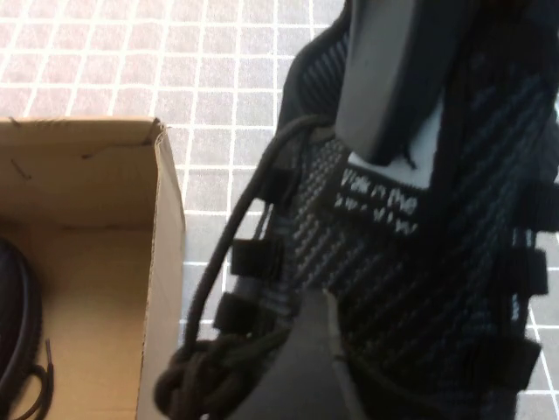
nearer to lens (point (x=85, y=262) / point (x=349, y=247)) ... point (x=349, y=247)
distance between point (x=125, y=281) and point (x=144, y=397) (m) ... 0.155
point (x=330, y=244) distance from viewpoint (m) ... 0.112
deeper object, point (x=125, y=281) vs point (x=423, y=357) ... point (x=125, y=281)
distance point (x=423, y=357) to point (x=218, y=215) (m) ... 0.352
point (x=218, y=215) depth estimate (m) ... 0.446
